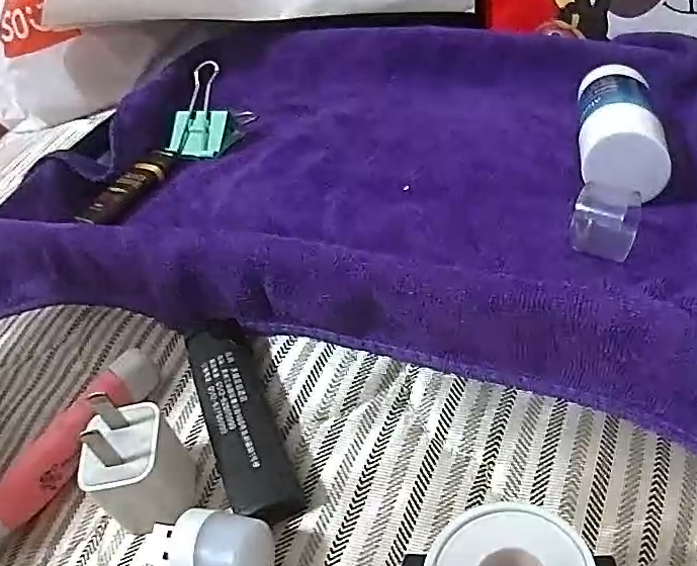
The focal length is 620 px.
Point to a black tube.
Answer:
(244,427)

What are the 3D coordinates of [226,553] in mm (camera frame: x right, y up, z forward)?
(-32, -63, 141)

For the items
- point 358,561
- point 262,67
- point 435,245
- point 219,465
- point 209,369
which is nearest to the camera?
point 358,561

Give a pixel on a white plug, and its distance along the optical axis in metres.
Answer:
[133,462], 0.160 metres

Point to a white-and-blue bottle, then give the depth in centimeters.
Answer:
(623, 128), 21.8 centimeters

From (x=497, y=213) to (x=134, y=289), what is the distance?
5.79 inches

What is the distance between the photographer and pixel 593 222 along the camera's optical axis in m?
0.20

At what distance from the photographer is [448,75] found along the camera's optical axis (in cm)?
33.8

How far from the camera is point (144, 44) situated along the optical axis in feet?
1.43

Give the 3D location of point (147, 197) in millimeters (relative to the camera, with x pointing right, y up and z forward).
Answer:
(-108, 48, 319)

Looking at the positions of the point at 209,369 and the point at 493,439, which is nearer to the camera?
the point at 493,439

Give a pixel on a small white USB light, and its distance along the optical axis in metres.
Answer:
(224, 553), 0.141 metres

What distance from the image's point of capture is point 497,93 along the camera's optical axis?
325 mm

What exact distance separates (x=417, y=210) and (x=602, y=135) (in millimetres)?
80

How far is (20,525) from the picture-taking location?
18.1cm

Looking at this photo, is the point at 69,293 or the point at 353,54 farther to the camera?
the point at 353,54

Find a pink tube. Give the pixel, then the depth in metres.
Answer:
(62,452), 0.191 metres

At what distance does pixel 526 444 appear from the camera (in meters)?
0.17

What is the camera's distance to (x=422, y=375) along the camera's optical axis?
19.4 centimetres

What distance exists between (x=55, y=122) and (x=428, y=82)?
0.33 metres

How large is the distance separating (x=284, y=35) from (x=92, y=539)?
1.028 ft

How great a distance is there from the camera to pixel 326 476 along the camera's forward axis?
173 millimetres

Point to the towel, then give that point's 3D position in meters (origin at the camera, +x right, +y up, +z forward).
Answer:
(396, 234), at (0.018, 0.019, 0.246)
